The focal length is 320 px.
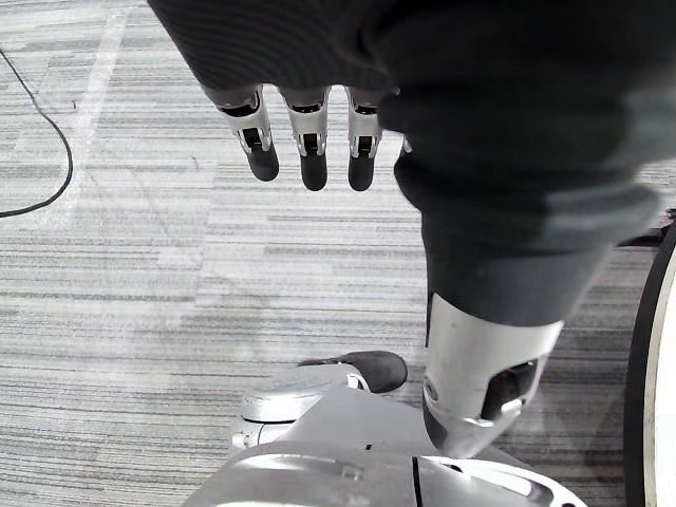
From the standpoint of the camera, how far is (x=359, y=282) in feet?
1.986

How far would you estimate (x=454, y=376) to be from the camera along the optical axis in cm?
8.3

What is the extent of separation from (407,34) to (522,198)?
0.033 meters

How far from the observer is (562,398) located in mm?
560

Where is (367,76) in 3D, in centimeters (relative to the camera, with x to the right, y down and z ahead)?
(0.5, -4.6, 7.9)

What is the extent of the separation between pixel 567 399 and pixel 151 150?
0.974m

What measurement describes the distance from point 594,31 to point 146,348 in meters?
0.711

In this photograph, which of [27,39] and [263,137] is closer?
[263,137]

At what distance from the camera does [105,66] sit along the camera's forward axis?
31.93 inches

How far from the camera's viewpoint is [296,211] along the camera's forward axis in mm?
656

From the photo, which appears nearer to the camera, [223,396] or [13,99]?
[223,396]

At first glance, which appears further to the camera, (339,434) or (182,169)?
(182,169)

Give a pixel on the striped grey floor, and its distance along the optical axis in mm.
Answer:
(128,275), 638 mm

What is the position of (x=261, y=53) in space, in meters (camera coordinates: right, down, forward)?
(-0.020, -0.049, 0.075)

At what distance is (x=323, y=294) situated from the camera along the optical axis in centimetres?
60.4

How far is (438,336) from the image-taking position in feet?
0.268

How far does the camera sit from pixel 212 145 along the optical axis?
0.716 meters

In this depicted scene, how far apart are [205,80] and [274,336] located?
53.8 centimetres
